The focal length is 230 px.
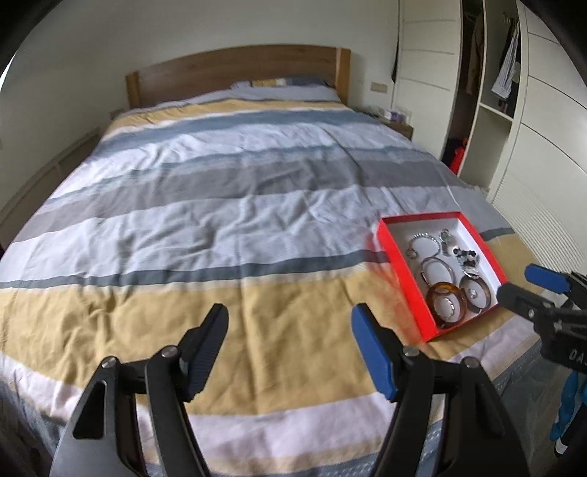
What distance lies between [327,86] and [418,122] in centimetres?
78.2

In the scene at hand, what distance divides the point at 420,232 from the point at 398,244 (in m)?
0.065

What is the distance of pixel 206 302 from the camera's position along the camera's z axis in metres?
0.274

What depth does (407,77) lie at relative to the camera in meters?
1.328

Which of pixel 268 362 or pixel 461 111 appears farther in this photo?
pixel 461 111

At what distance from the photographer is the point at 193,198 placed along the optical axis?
0.442 meters

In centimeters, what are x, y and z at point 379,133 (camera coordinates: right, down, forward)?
(37.7, -48.7, 82.1)

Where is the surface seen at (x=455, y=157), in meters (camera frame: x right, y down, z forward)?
(1.210, -0.657, 1.232)

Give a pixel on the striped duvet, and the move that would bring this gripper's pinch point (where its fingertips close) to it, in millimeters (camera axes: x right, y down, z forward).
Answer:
(220,191), offset (-151, -155, 331)

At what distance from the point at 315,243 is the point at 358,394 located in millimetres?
231

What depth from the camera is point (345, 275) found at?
0.312 meters

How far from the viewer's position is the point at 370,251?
34.0 centimetres

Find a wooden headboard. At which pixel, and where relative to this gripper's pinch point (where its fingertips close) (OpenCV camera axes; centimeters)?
(235,73), offset (-42.7, -136.8, 119.0)

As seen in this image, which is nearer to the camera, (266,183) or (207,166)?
(266,183)

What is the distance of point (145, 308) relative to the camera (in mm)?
257

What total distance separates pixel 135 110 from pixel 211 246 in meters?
1.625

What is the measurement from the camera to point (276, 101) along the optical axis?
123.4 centimetres

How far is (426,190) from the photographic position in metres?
0.475

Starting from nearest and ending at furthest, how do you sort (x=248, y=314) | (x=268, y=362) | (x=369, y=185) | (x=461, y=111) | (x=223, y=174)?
1. (x=268, y=362)
2. (x=248, y=314)
3. (x=369, y=185)
4. (x=223, y=174)
5. (x=461, y=111)
